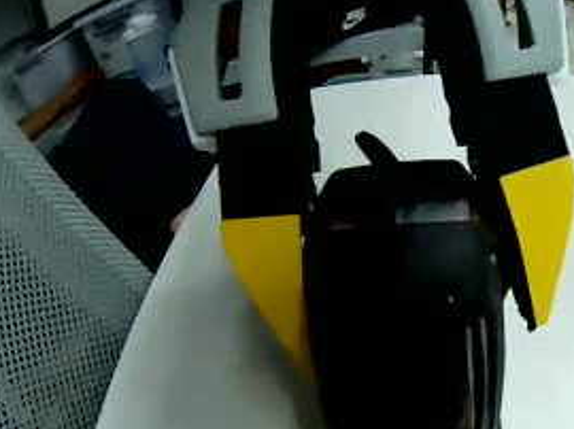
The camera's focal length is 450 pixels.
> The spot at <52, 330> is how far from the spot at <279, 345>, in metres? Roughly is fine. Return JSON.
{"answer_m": 0.13}
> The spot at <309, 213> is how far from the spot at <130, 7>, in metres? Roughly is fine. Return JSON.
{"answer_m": 1.18}
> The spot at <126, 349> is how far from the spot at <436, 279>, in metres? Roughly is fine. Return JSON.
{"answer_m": 0.18}
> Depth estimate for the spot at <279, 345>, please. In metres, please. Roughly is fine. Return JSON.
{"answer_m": 0.19}
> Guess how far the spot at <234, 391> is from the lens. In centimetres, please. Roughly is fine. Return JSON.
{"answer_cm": 17}
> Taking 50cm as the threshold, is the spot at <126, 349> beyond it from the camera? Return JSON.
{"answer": false}
